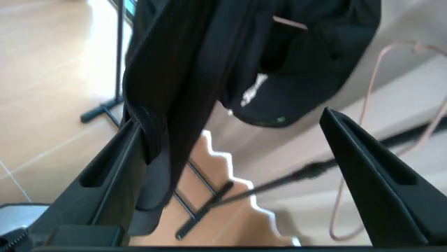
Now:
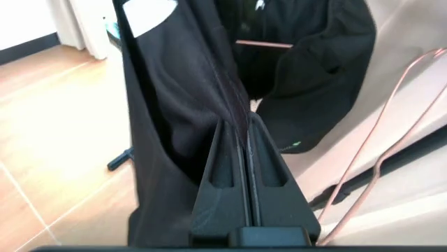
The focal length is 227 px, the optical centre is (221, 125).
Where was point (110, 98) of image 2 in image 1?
[87, 44]
